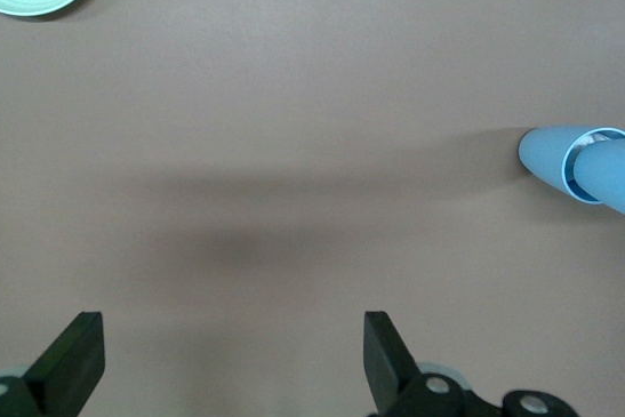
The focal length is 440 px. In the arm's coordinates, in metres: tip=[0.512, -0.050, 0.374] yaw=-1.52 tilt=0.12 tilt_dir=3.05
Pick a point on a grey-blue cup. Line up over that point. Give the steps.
Grey-blue cup: at (550, 150)
Going straight down, the gripper lands at: (259, 141)
Offset right in the image ≈ 0.311 m
Offset up in the image ≈ -0.004 m
Image right, in the arm's axes = (cos(yaw), sin(yaw)) = (cos(-1.52), sin(-1.52)) = (0.051, -0.999)
Image up, in the arm's axes = (-sin(yaw), cos(yaw)) = (0.999, 0.051)
Move = offset right × image right + offset up × image up = 0.311 × (0.051, -0.999) + (-0.004) × (0.999, 0.051) = (0.012, -0.311) m
Goal = tip + move = (0.512, -0.050) + (0.012, -0.311) = (0.524, -0.361) m
Length of the move = √(0.012² + (-0.311)²) = 0.311 m
Already lined up (within 0.02 m)? 0.311 ≥ 0.02, so no
